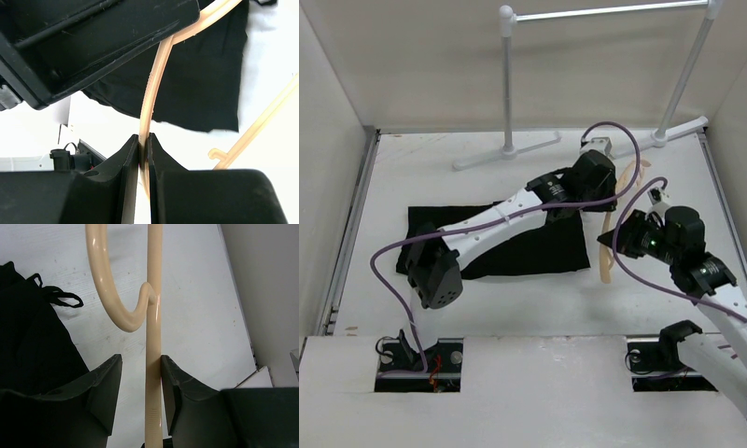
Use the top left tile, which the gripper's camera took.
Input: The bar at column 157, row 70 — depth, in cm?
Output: approximately 10.6 centimeters
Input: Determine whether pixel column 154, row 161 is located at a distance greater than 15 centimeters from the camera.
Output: no
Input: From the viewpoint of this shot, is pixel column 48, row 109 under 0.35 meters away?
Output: no
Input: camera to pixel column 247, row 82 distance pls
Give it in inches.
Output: approximately 10.7 inches
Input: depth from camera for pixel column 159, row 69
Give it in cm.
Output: approximately 10.6 centimeters
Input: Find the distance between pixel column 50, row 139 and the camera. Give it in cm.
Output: approximately 80.6 centimeters
